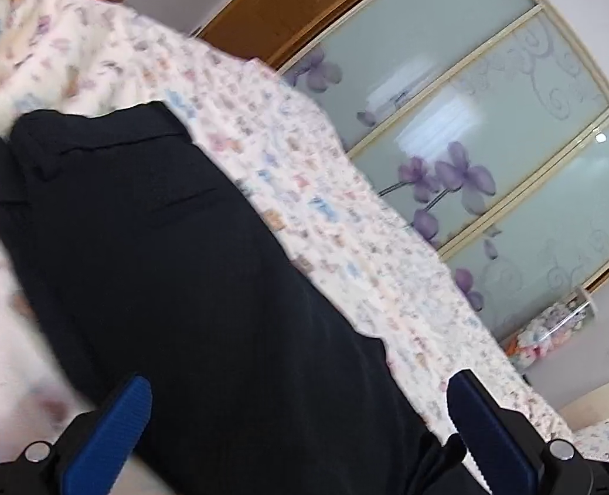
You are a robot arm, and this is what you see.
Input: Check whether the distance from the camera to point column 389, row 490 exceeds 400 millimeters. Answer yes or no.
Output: No
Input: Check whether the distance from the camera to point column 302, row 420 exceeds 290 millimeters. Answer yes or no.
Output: No
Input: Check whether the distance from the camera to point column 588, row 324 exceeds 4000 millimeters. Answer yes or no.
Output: No
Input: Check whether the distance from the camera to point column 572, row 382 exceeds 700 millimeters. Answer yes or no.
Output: Yes
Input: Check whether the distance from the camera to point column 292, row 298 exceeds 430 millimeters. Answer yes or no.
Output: No
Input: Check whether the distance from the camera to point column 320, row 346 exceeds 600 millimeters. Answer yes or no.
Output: No
